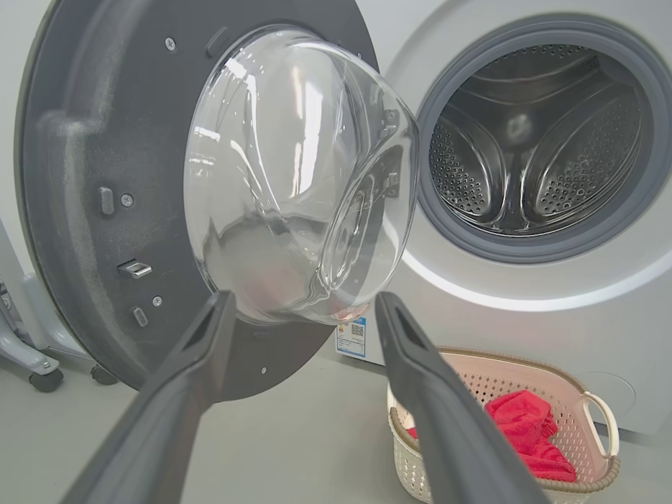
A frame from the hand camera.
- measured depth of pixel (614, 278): 18.5 in
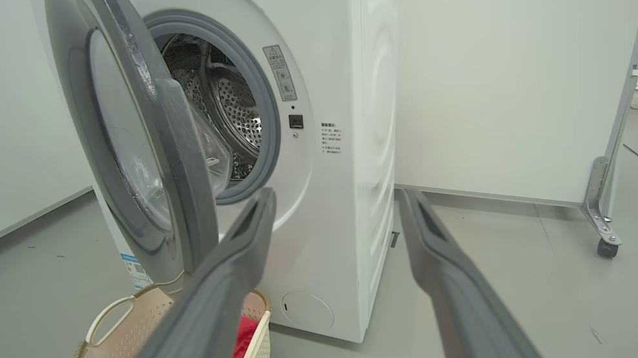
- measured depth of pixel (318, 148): 17.0 in
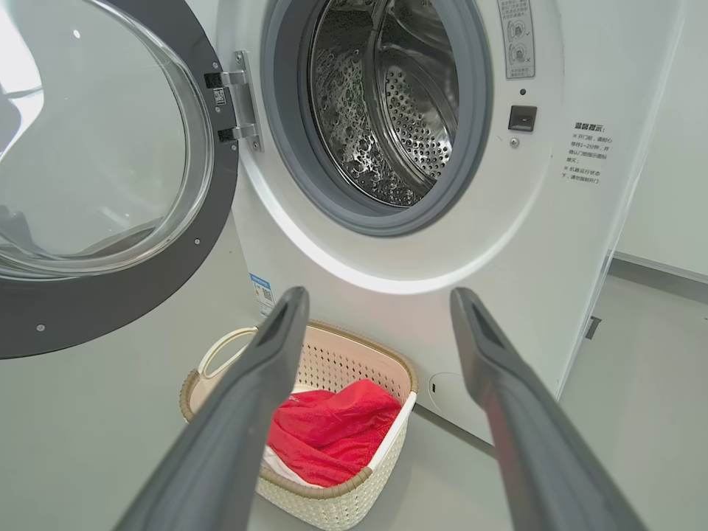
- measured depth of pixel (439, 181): 14.5 in
